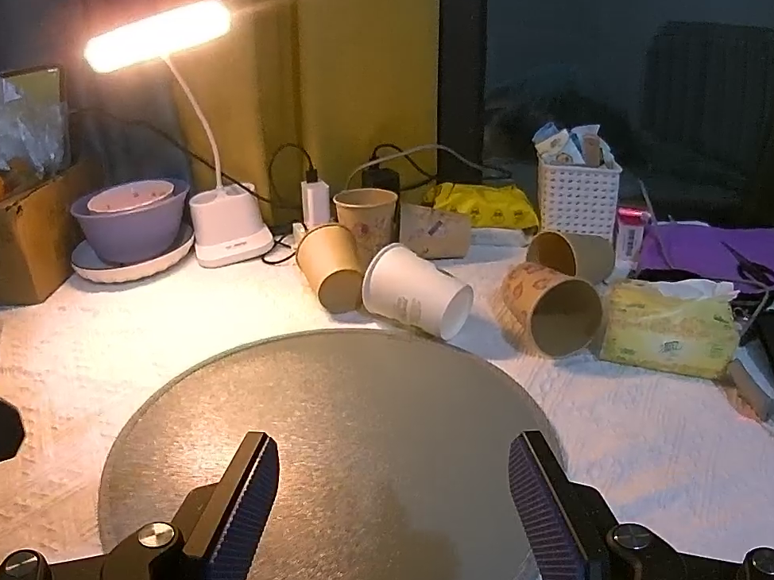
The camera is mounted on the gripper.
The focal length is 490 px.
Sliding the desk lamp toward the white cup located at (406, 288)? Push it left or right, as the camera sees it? right
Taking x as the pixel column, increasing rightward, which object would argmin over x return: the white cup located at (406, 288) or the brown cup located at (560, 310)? the white cup
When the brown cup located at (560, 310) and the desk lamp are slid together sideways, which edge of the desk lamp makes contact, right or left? right
